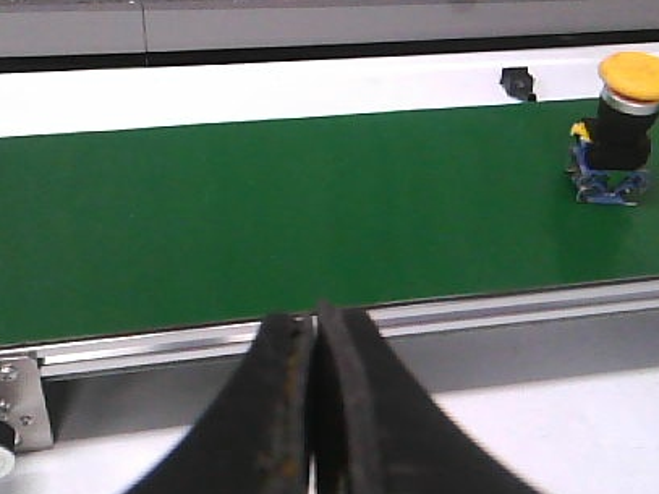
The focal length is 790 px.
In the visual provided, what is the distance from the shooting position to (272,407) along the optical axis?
3.50 inches

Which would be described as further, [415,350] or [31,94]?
[31,94]

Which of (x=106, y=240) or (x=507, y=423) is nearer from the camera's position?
(x=106, y=240)

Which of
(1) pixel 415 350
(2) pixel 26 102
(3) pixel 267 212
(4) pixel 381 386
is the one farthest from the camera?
(2) pixel 26 102

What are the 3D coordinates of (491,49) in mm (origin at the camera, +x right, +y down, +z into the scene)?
(139, -170, 677)

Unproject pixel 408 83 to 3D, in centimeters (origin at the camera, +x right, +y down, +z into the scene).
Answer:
(6.4, -13.1, 62.9)

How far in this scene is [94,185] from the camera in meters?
0.411

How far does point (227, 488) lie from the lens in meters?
0.072

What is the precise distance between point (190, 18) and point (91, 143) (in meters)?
0.212

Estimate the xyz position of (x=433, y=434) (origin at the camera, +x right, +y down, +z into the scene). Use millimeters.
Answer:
(10, 19, 83)

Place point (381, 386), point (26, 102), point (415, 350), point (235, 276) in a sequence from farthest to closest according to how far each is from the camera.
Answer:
point (26, 102)
point (415, 350)
point (235, 276)
point (381, 386)

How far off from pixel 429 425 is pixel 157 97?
543mm

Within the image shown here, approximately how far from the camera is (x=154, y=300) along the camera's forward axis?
358 millimetres

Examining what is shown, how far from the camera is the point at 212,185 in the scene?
16.40 inches

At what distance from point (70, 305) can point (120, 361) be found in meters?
0.034

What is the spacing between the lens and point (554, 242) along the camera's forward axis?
0.401 meters

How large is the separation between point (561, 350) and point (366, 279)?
0.134m

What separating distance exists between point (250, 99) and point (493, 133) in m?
0.211

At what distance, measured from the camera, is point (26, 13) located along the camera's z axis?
577 millimetres

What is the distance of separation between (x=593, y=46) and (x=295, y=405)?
673mm

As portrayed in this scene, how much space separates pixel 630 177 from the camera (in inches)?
16.34

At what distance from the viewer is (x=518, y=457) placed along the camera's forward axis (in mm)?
396

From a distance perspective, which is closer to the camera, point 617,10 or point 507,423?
point 507,423
